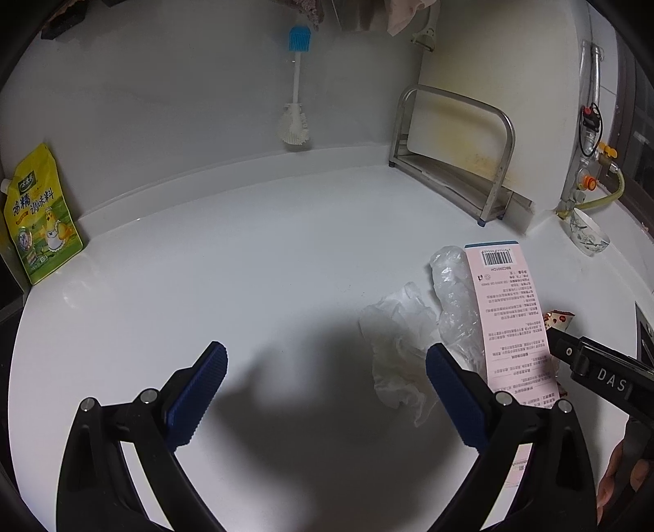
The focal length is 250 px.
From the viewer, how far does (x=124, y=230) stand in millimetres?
260

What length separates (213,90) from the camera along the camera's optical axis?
9.05 inches

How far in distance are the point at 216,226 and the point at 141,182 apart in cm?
14.4

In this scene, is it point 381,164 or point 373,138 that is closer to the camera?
point 373,138

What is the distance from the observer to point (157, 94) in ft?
0.633

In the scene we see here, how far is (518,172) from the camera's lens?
9.28 inches

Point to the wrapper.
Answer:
[560, 318]

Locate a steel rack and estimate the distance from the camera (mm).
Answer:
(458,160), 312 mm

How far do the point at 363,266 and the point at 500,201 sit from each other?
0.936ft

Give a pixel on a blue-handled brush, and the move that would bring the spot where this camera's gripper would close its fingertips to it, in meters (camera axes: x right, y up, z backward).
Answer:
(296, 82), offset (-0.041, 0.297, -0.136)

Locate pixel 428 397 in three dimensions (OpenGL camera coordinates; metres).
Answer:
(0.066, -0.080, -0.140)

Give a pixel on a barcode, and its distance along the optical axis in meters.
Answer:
(497, 257), 0.168 meters

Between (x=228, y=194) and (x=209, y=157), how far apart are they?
0.202ft

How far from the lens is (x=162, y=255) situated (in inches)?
9.00

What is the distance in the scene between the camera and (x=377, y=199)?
0.332 metres

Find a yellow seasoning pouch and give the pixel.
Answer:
(39, 217)

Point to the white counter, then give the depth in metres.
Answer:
(204, 287), 0.203 metres

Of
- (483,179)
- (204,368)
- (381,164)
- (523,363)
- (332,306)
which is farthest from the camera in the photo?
(381,164)

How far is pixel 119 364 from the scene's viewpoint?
0.138m

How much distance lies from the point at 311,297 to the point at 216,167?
0.790 feet

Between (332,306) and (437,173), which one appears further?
(437,173)

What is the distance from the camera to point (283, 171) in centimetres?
35.6

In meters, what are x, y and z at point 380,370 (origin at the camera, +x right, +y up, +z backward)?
(0.036, -0.064, -0.156)
